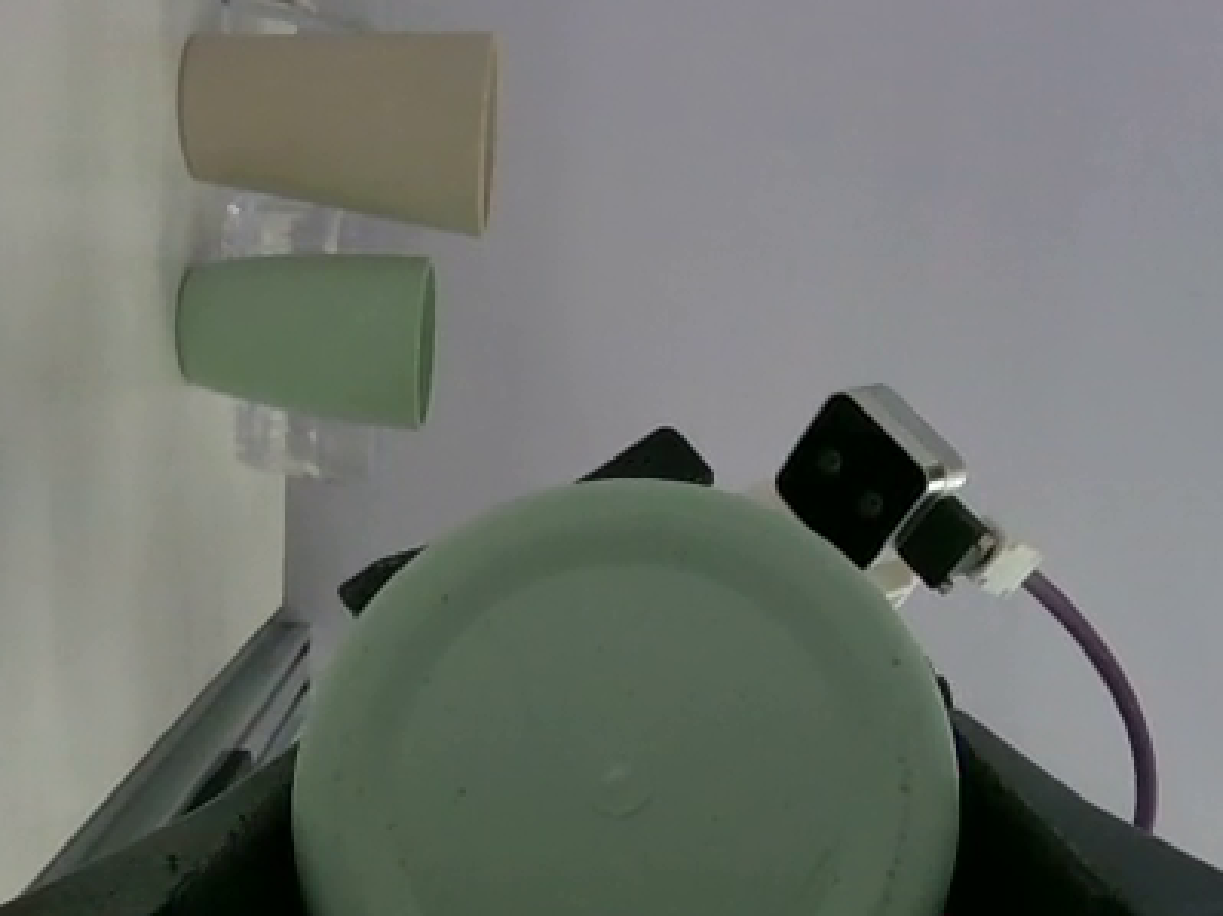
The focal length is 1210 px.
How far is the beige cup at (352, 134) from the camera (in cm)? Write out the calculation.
Physical size ≈ 13.2 cm
Edge pixels: (182, 134), (491, 134)
Size in pixels = 491 - 182 = 309 px
Distance from the camera = focal length × physical size / size in pixels = 1210 × 13.2 / 309 = 51.7 cm
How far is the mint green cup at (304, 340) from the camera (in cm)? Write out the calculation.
Physical size ≈ 6.6 cm
Edge pixels: (304, 258), (304, 412)
Size in pixels = 412 - 258 = 154 px
Distance from the camera = focal length × physical size / size in pixels = 1210 × 6.6 / 154 = 51.9 cm
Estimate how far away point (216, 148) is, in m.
0.51
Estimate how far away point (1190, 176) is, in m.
0.83
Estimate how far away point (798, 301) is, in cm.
83.6
